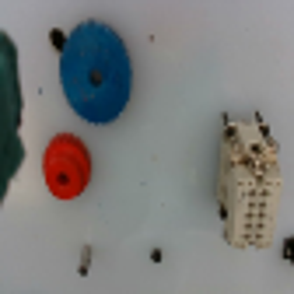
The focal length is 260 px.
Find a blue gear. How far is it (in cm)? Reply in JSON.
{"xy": [96, 71], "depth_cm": 30.7}
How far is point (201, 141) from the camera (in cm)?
33.2
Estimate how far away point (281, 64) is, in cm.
29.8
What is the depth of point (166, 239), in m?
0.378
